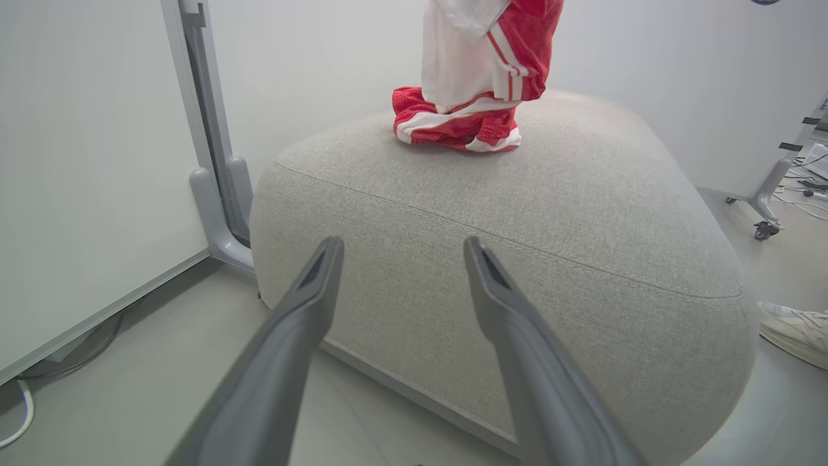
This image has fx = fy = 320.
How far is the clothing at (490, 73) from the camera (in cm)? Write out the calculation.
Actual size: about 13.5 cm
Edges: (422, 58), (545, 85)
Size in the image = sqrt((545 - 422)^2 + (85 - 58)^2) = 126 px
Distance from the camera = focal length * actual size / size in the image = 320 * 13.5 / 126 = 34.3 cm
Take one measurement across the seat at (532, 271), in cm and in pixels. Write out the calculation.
Actual size: about 52.2 cm
Edges: (252, 244), (751, 292)
Size in the image = sqrt((751 - 252)^2 + (292 - 244)^2) = 501 px
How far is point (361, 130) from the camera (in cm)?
44.2
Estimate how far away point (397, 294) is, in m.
0.33
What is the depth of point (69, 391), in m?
0.45
